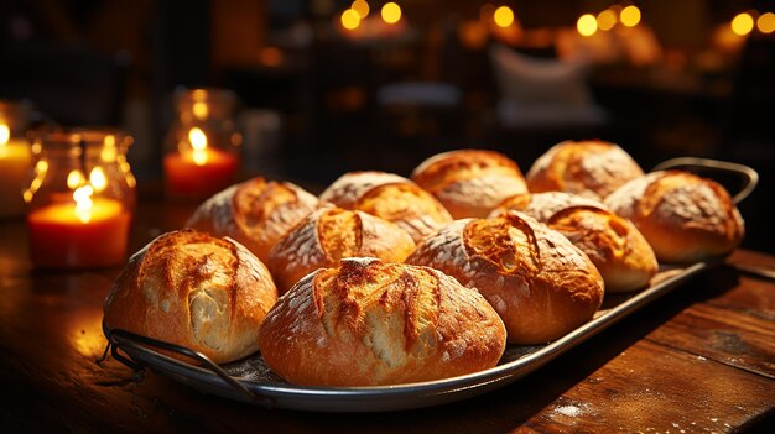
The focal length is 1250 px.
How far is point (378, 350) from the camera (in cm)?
62.3
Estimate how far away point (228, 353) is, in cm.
66.4
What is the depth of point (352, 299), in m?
0.638
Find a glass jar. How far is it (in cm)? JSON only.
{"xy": [79, 198], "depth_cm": 90.4}
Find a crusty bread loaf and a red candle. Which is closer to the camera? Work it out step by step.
Crusty bread loaf: pixel (380, 328), depth ≈ 62.9 cm
Red candle: pixel (78, 234), depth ≈ 87.9 cm
Comparison: 62.9 < 87.9
Closer to the camera: crusty bread loaf
